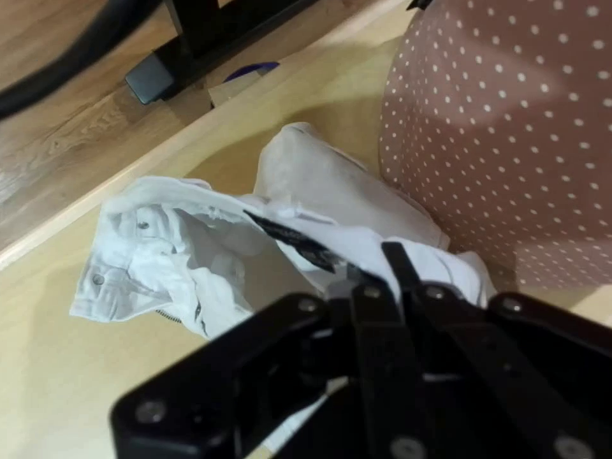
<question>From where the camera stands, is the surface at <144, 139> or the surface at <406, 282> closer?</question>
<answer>Of the two, the surface at <144, 139> and the surface at <406, 282>, the one nearest the camera is the surface at <406, 282>.</answer>
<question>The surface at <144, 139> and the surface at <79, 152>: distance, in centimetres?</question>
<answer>The real-world distance between the surface at <144, 139> and the surface at <79, 152> is approximately 13.4 centimetres.</answer>
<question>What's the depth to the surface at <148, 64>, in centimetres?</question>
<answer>From the look of it, the surface at <148, 64> is 90.1 centimetres from the camera.</answer>
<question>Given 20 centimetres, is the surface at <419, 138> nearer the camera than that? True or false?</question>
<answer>False.</answer>
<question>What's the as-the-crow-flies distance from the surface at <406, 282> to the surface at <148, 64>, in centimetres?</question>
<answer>The vector from the surface at <406, 282> to the surface at <148, 64> has a length of 89.6 centimetres.</answer>
